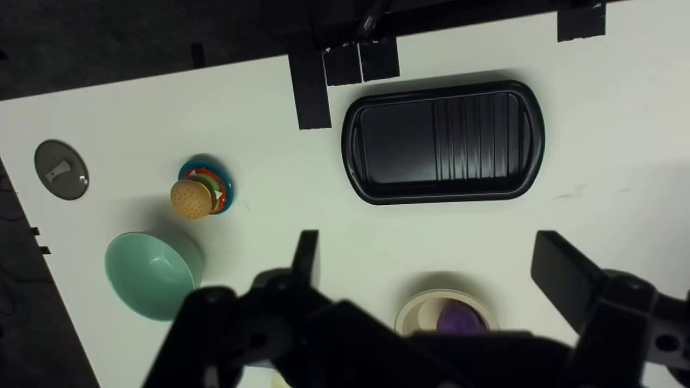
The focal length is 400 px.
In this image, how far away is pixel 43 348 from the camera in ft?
6.745

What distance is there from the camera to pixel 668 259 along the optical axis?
1.742 feet

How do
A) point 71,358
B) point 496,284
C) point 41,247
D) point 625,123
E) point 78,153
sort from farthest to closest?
point 71,358
point 41,247
point 78,153
point 496,284
point 625,123

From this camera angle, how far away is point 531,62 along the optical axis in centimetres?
48.3

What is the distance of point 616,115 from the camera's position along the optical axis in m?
0.483

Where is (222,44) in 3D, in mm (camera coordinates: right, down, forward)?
(-423, -515, 1347)

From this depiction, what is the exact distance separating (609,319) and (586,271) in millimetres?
37

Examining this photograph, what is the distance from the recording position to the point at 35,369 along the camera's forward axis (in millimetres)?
2140

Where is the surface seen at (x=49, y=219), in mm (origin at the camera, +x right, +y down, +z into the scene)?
(-578, 46, 769)

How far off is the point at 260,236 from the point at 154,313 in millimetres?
246

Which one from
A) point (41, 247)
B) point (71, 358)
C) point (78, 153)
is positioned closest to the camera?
point (78, 153)

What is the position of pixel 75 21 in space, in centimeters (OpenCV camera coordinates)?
(-98.9, -63.4, 144.1)

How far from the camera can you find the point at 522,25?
47.1 cm

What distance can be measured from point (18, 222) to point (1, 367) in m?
1.049

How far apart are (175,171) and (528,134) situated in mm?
539

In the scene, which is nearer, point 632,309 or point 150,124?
point 632,309

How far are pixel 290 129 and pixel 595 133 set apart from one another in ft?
1.328

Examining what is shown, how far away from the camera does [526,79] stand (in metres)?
0.491

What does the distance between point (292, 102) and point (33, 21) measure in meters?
1.508

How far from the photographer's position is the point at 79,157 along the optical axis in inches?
27.27

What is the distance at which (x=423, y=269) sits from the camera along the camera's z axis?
62.3 cm

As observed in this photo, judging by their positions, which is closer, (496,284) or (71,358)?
(496,284)

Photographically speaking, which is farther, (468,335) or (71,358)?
(71,358)
